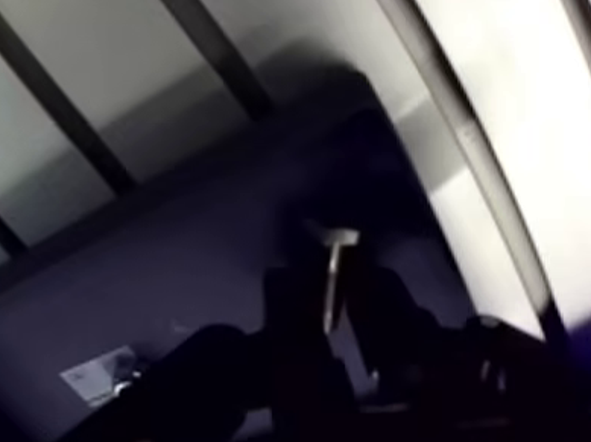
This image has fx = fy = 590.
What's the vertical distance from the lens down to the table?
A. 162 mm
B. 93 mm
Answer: A
